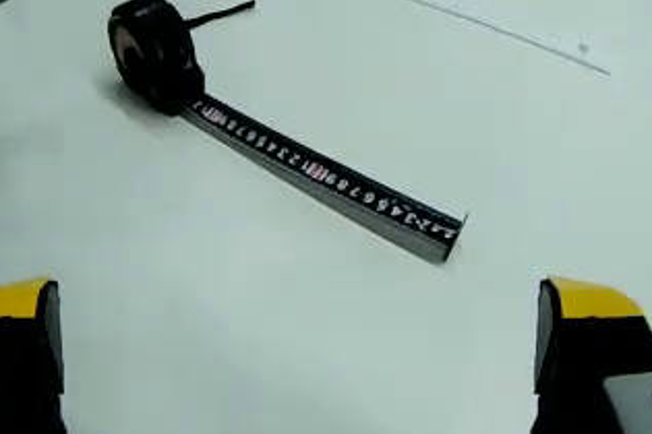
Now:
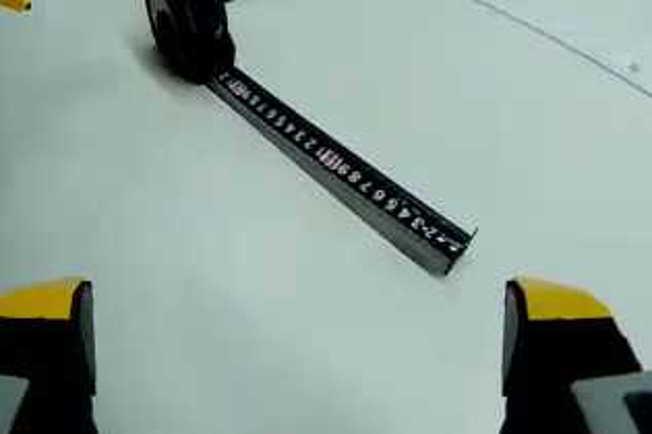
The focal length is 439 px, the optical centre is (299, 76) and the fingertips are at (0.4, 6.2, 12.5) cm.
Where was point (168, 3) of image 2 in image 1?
[135, 38]
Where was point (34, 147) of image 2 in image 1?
[10, 194]
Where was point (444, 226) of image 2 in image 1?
[436, 217]
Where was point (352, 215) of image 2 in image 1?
[344, 219]
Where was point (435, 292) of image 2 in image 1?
[432, 279]
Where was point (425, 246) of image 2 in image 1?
[420, 238]
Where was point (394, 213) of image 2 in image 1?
[386, 212]
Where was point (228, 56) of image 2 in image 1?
[199, 85]
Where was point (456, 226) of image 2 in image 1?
[447, 215]
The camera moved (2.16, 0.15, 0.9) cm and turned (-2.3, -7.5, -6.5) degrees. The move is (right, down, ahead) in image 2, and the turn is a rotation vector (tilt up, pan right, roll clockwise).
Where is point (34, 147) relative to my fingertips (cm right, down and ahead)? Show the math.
Match in image 1: (10, 194)
Lens distortion: too large to triangulate
Depth ≈ 28.8 cm
Right of the camera ≈ -20.3 cm
Down from the camera ≈ 5.4 cm
From the fingertips = (right, down, depth) - fingertips = (-20.3, 5.4, 28.8) - (0.4, 6.2, 12.5) = (-20.7, -0.8, 16.3) cm
Between the fingers? no
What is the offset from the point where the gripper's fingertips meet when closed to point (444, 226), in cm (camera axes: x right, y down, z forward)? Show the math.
Match in image 1: (436, 217)
Lens distortion: too large to triangulate
Depth ≈ 23.4 cm
Right of the camera ≈ 8.4 cm
Down from the camera ≈ 8.7 cm
From the fingertips = (right, down, depth) - fingertips = (8.4, 8.7, 23.4) - (0.4, 6.2, 12.5) = (8.0, 2.5, 10.9) cm
Between the fingers? no
